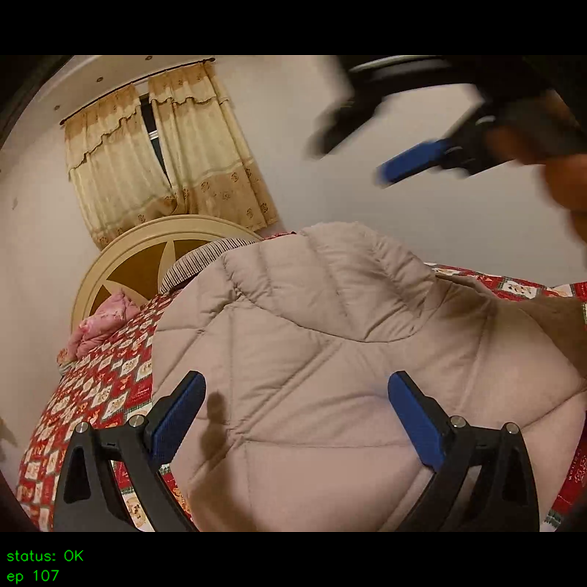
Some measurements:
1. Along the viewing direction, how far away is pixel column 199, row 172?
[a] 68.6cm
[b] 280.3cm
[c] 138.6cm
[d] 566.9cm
[c]
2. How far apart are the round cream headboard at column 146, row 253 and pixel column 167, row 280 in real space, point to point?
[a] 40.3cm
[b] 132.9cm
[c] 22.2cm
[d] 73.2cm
[a]
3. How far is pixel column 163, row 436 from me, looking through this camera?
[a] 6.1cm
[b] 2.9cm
[a]
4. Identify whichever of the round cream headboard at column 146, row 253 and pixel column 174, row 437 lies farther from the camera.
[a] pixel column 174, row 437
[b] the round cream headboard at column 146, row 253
[b]
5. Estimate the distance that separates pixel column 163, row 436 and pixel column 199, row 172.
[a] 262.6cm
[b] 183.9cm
[b]
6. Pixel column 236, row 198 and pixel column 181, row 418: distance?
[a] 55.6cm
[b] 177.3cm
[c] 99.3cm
[b]
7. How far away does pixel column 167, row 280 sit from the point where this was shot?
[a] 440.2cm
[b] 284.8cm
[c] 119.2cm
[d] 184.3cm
[c]
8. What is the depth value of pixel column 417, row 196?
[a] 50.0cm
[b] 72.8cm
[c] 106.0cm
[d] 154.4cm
[c]
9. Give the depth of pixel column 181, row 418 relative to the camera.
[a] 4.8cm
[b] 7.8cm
[b]
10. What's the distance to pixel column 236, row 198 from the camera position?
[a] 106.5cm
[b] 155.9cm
[b]
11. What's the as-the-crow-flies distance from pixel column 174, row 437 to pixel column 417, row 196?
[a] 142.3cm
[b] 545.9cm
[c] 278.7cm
[a]
